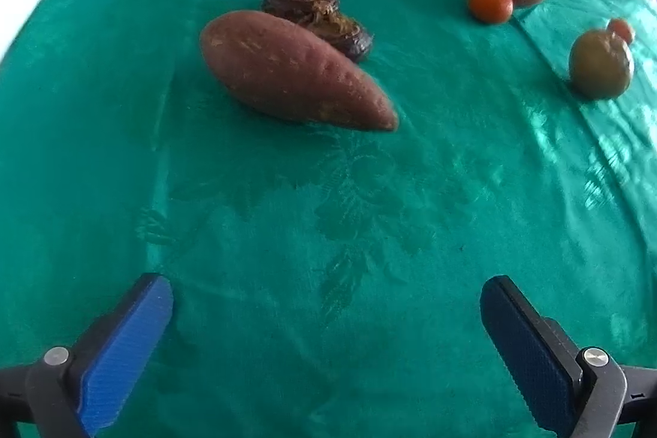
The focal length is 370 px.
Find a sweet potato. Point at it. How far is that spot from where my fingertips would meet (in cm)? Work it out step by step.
Where the fingertips would meet: pixel (325, 268), depth: about 13.1 cm
Sweet potato: pixel (271, 65), depth: about 13.5 cm
Forward = object depth - fingertip depth = 13.5 - 13.1 = 0.4 cm
Right of the fingertips: about -2.0 cm
Down from the fingertips: about -7.5 cm
Distance = sqrt(forward^2 + right^2 + down^2) = sqrt(0.4^2 + (-2.0)^2 + (-7.5)^2) = 7.8 cm
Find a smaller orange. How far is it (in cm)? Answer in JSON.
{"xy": [488, 2], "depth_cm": 22.4}
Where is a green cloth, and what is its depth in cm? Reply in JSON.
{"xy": [325, 394], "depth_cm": 10.1}
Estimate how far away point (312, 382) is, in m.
0.103
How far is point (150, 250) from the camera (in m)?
0.120
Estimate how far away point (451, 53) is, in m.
0.209
